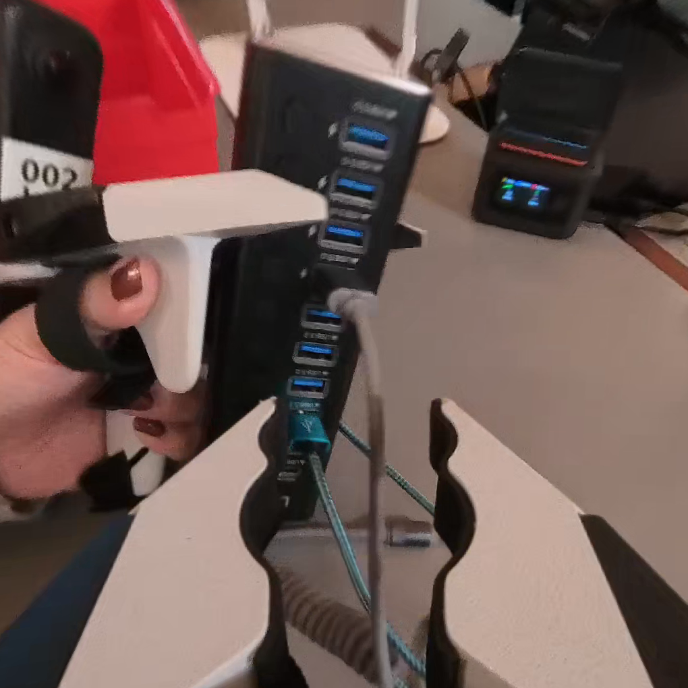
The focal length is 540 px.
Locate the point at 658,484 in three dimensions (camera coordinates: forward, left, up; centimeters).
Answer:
(26.7, -16.3, -7.4)

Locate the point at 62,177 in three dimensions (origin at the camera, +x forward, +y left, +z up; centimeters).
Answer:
(25.2, 11.8, 6.6)

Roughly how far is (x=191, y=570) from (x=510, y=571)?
0.160 ft

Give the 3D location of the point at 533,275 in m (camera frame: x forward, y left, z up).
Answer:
(0.379, -0.128, 0.042)

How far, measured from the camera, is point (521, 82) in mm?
400

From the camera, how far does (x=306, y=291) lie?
18.0 cm

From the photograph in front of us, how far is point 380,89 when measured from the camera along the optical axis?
0.159m

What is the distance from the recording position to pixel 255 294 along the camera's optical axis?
17.6 cm

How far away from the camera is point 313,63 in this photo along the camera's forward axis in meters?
0.154

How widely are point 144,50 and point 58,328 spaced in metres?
0.354

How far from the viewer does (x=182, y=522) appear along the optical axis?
3.51 inches

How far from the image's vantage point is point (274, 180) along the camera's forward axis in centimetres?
15.0

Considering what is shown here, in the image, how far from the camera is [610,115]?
392 mm

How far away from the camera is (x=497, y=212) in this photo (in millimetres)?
404
